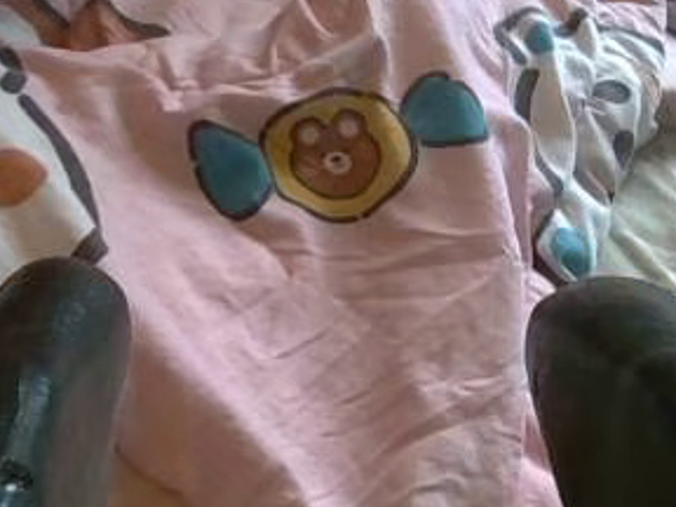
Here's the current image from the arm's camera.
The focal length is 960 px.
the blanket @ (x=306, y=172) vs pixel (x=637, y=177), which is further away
pixel (x=637, y=177)

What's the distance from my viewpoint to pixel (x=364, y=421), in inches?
15.5 inches

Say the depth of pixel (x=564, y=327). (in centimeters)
9.7 centimeters

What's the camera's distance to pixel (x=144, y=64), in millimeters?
470 millimeters

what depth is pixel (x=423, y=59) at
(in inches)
18.8 inches

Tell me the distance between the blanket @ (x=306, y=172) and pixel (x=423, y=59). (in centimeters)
8.5 centimeters

